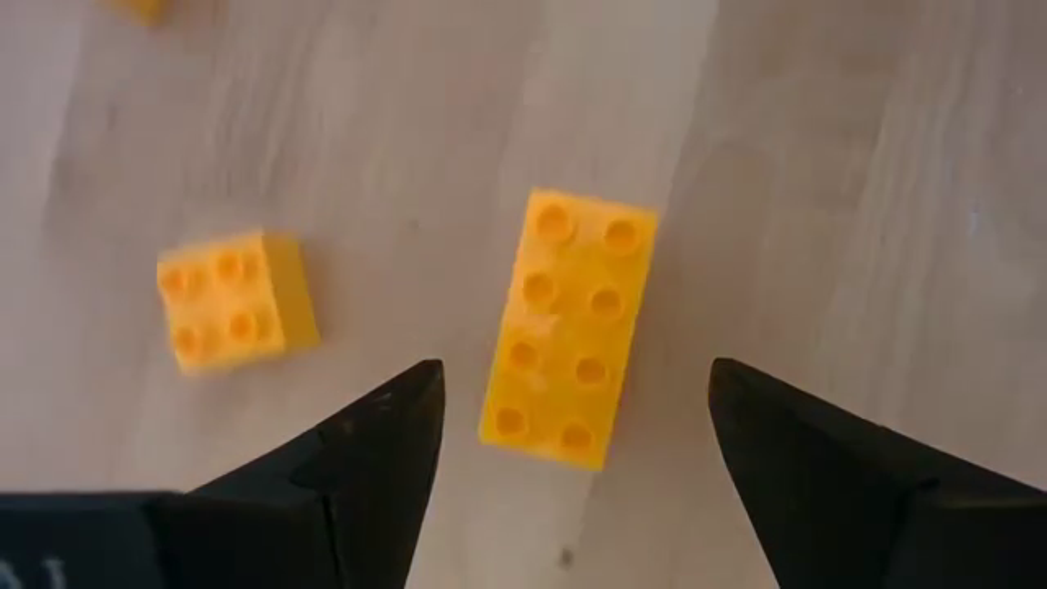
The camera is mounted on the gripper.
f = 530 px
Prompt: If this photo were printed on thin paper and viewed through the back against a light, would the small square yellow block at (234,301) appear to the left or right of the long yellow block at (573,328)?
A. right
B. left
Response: A

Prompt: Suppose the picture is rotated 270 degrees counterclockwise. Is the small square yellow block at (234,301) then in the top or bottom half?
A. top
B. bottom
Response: A

